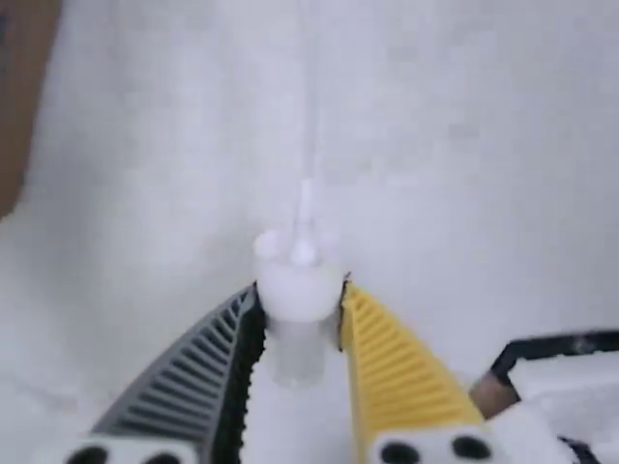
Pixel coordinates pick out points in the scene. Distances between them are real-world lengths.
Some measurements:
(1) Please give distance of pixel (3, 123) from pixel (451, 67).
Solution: approx 13.7 centimetres
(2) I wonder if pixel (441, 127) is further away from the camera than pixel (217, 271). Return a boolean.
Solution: False
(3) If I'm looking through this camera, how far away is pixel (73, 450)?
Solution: Somewhere near 7.4 centimetres.
